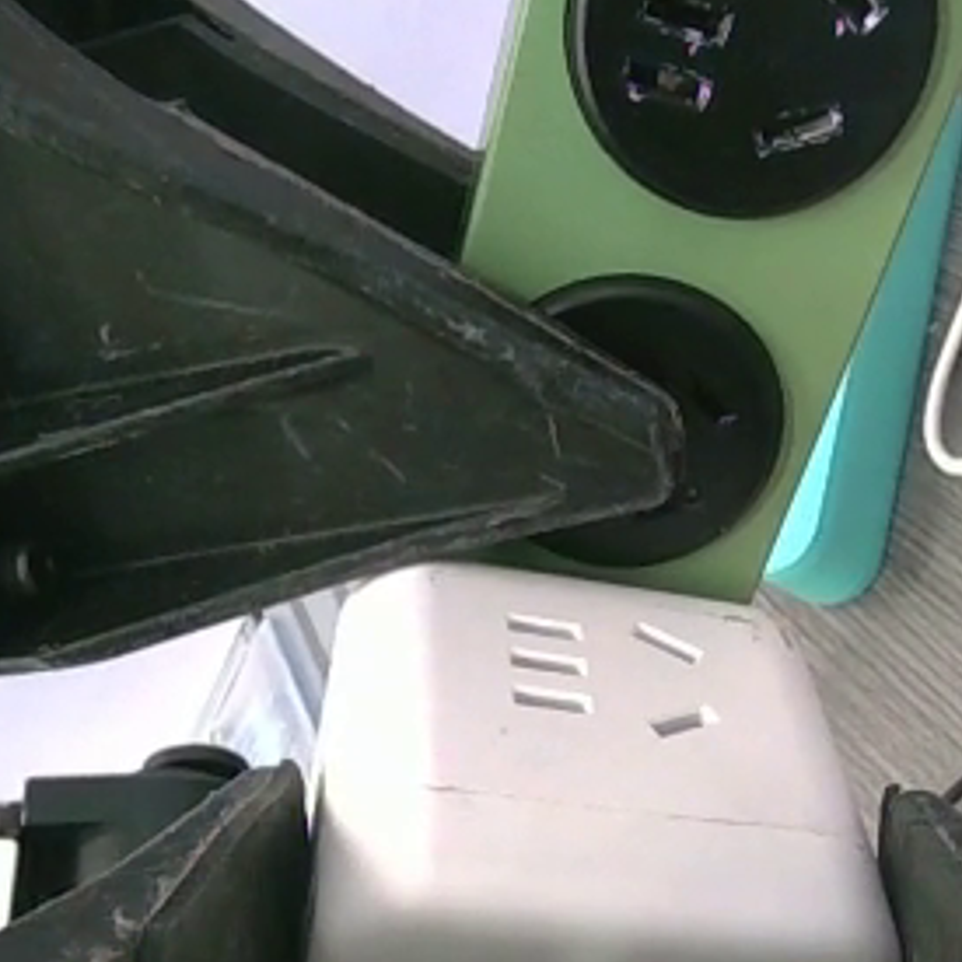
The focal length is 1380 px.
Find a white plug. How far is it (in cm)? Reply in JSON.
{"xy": [606, 953], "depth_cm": 12.1}
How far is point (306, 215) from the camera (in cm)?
13.5
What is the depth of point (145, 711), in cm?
70.9
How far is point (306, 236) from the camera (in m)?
0.134
